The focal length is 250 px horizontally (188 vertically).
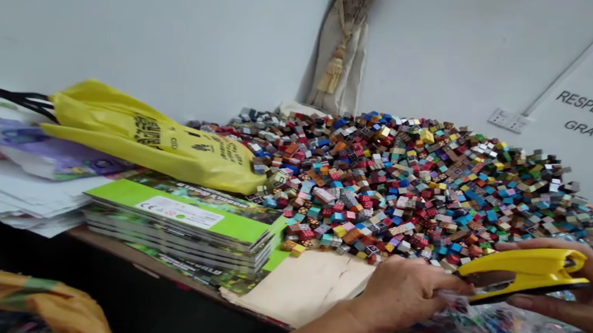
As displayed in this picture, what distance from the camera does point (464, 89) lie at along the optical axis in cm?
109.0

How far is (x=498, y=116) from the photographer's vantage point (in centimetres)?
104.6

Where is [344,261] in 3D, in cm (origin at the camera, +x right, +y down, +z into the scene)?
(9.1, 24.7, 44.9)

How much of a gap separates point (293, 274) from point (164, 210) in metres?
0.241

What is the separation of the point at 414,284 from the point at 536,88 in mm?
1324

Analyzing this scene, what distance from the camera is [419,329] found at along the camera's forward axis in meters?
0.248

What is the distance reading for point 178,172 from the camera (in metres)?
0.510

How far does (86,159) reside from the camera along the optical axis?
20.31 inches

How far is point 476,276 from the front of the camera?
8.17 inches

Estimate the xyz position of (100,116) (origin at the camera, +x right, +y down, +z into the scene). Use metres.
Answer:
(-0.305, -0.097, 0.523)

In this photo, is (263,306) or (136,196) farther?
(136,196)

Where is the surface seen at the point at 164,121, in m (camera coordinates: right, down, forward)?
(-0.253, -0.111, 0.617)

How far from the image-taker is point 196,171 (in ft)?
1.681

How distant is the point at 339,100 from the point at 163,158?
105.2 cm

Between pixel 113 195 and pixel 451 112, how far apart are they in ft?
4.270

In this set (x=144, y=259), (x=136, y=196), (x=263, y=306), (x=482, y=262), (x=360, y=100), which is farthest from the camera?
(x=360, y=100)

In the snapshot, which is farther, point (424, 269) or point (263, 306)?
point (263, 306)

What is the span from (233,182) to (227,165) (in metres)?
0.044

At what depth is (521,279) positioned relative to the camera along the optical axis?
6.10 inches

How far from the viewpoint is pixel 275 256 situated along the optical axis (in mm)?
430

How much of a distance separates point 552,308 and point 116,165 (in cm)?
65.2

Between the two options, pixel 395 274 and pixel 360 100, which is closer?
pixel 395 274

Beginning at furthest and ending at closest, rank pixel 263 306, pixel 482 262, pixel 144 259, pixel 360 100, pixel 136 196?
1. pixel 360 100
2. pixel 136 196
3. pixel 144 259
4. pixel 263 306
5. pixel 482 262
